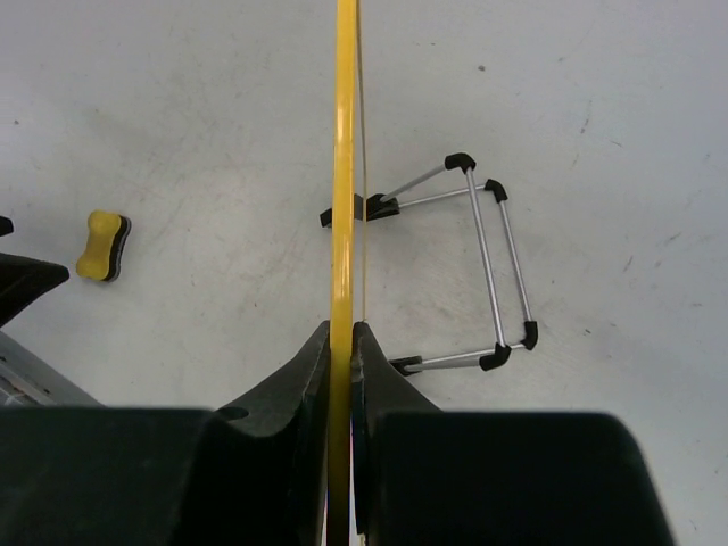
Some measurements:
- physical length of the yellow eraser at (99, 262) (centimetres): 7.1
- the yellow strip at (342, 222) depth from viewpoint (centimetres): 11.8
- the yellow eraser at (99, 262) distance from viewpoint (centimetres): 45.7
